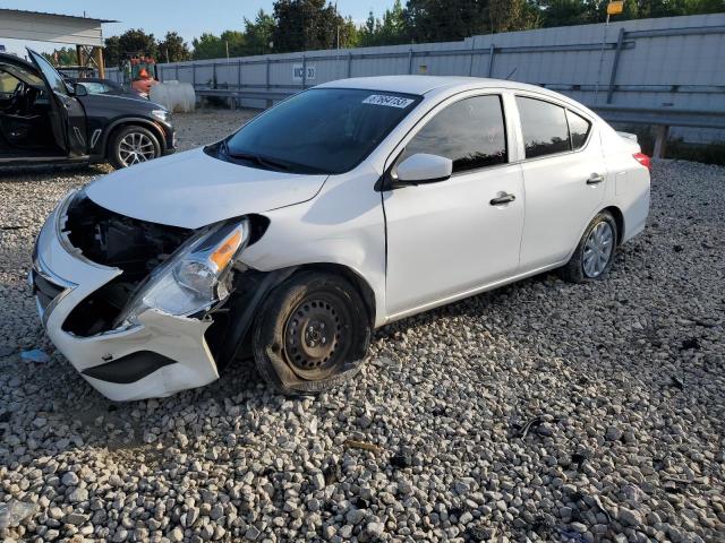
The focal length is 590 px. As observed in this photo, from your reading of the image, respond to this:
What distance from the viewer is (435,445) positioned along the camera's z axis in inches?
118

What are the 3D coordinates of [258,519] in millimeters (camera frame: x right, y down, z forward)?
(-436, 1047, 2473)

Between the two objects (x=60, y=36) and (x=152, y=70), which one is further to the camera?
(x=152, y=70)

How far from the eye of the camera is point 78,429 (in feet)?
9.64

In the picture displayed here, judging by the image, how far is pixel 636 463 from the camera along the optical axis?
2.94 meters

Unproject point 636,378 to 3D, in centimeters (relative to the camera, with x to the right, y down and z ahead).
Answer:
(175, 68, 376)

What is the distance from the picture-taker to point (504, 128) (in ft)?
13.6

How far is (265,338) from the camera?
306 cm

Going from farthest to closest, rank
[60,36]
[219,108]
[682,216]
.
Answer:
[219,108]
[60,36]
[682,216]

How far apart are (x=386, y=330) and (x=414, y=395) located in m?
0.84

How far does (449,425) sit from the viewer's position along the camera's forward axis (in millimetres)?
3160

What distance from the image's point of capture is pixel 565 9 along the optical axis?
4394 centimetres

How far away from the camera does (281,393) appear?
3252mm

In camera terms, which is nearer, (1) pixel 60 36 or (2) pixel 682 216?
(2) pixel 682 216

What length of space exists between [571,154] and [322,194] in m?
2.45

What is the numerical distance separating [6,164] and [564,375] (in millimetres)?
7890

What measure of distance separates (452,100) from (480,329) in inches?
64.7

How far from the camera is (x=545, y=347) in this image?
4.12m

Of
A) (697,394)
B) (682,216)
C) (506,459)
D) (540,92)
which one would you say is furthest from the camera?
(682,216)

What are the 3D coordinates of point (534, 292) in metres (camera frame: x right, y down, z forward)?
(1.47, 0.18, 5.04)

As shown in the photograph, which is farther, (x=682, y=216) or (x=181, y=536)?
(x=682, y=216)

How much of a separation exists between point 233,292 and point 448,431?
1.34 meters

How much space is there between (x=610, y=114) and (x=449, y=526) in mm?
11925
